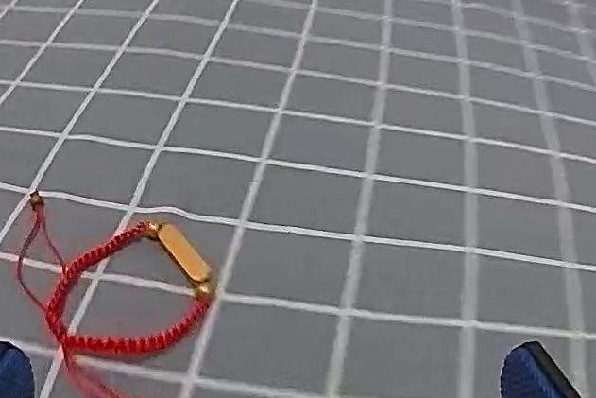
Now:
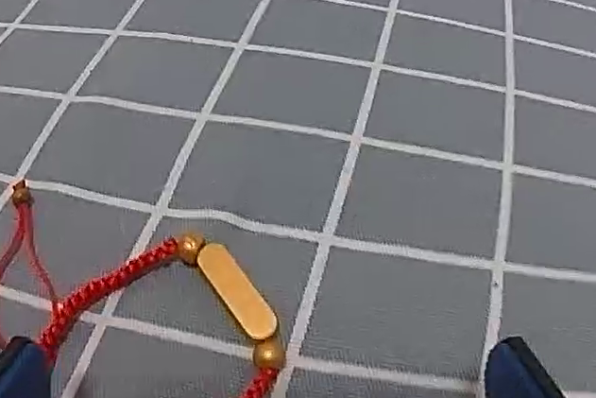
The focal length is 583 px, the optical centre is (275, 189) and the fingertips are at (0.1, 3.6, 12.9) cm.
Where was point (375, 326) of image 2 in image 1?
[275, 275]
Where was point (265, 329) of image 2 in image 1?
[202, 274]
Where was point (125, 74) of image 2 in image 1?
[103, 119]
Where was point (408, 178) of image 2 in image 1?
[302, 186]
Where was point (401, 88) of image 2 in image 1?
[298, 126]
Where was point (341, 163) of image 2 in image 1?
[253, 175]
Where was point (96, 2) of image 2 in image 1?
[78, 66]
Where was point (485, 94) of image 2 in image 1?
[358, 128]
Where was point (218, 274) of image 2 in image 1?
[172, 244]
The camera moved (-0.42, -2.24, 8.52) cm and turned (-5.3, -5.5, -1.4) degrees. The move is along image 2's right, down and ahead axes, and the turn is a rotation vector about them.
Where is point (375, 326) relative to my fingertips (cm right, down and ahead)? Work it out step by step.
Same point in image 1: (275, 275)
Lens distortion: small
Without the rotation = (275, 275) rotated by (5.3, 5.5, 1.4) degrees = (329, 221)
Parallax in y = 221 - 326 = -105 px
Pixels from centre = 221 - 189 = 32 px
Depth = (focal length * move down - pixels from centre * move ahead) / parallax = (583 * (-2.24) - 32 * 8.52) / (-105) = (-1305.92 - 272.64) / (-105) = -1578.56 / (-105) = 15.0 cm
Right of the camera = (x - centre x) * depth / focal length = (375 - 275) * 15.0 / 583 = 2.6 cm
Down from the camera = (y - centre y) * depth / focal length = (326 - 189) * 15.0 / 583 = 3.5 cm
From the fingertips = (right, down, depth) - fingertips = (2.6, 3.5, 15.0) - (0.1, 3.6, 12.9) = (2.5, -0.1, 2.1) cm
Between the fingers? no
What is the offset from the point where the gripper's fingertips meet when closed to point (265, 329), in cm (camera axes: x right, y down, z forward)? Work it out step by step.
Same point in image 1: (202, 274)
Lens distortion: small
Without the rotation = (202, 274) rotated by (5.3, 5.5, 1.4) degrees = (257, 218)
Parallax in y = 218 - 329 = -111 px
Pixels from centre = 218 - 189 = 29 px
Depth = (focal length * move down - pixels from centre * move ahead) / parallax = (583 * (-2.24) - 29 * 8.52) / (-111) = (-1305.92 - 247.08) / (-111) = -1553 / (-111) = 14.0 cm
Right of the camera = (x - centre x) * depth / focal length = (265 - 275) * 14.0 / 583 = -0.2 cm
Down from the camera = (y - centre y) * depth / focal length = (329 - 189) * 14.0 / 583 = 3.4 cm
From the fingertips = (right, down, depth) - fingertips = (-0.2, 3.4, 14.0) - (0.1, 3.6, 12.9) = (-0.3, -0.2, 1.1) cm
Between the fingers? maybe
